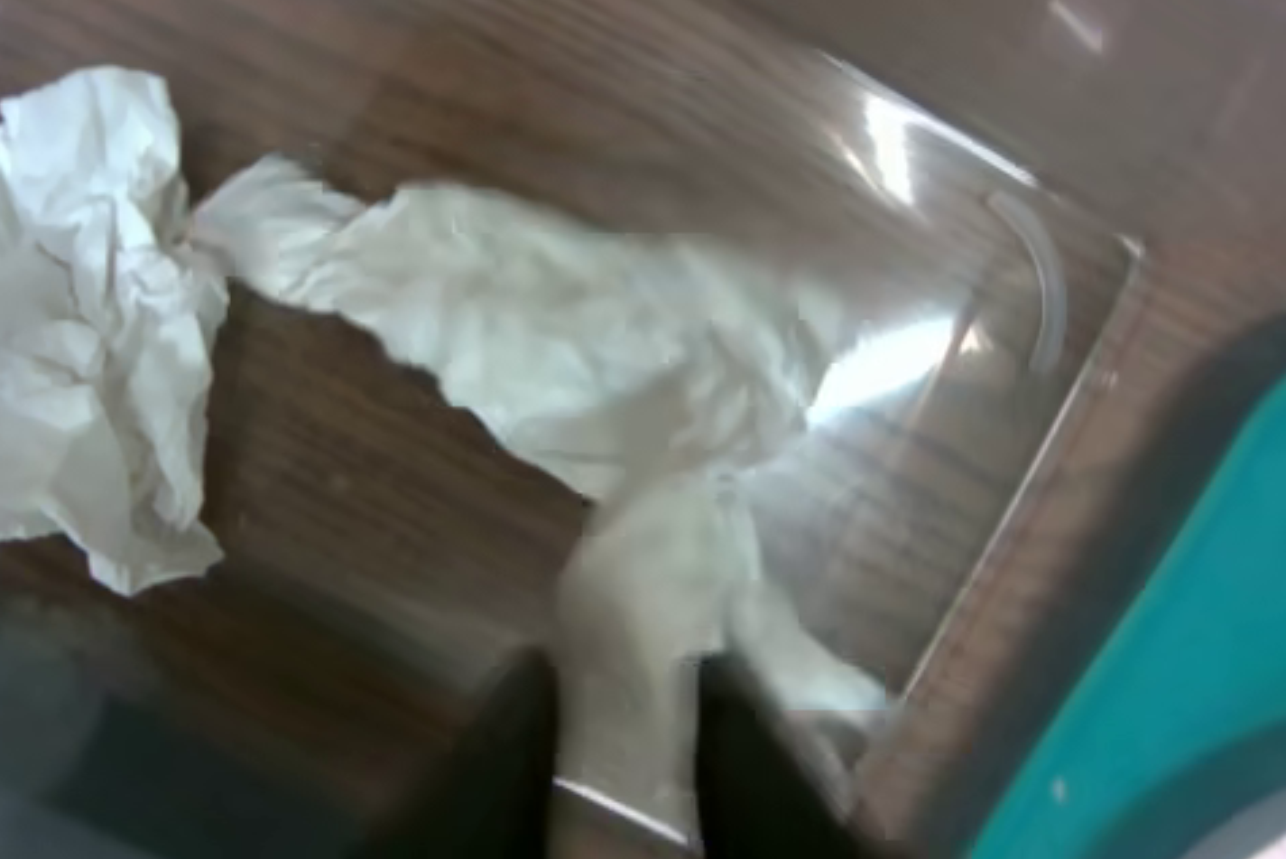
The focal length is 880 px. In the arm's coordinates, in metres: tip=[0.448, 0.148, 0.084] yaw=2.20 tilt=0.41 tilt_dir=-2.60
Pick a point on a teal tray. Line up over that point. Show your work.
Teal tray: at (1249, 670)
Going straight down, the gripper lands at: (604, 520)
Offset right in the picture ≈ 0.141 m
Offset up in the picture ≈ -0.032 m
Picture right, in the arm's axes = (cos(yaw), sin(yaw)) = (cos(2.20), sin(2.20)) = (-0.589, 0.808)
Picture up, in the arm's axes = (-sin(yaw), cos(yaw)) = (-0.808, -0.589)
Move = offset right × picture right + offset up × picture up = 0.141 × (-0.589, 0.808) + (-0.032) × (-0.808, -0.589) = (-0.057, 0.133) m
New position = tip + move = (0.448, 0.148) + (-0.057, 0.133) = (0.391, 0.281) m
Distance to move = √((-0.057)² + 0.133²) = 0.145 m
Lined up already (within 0.02 m)? 0.145 ≥ 0.02, so no
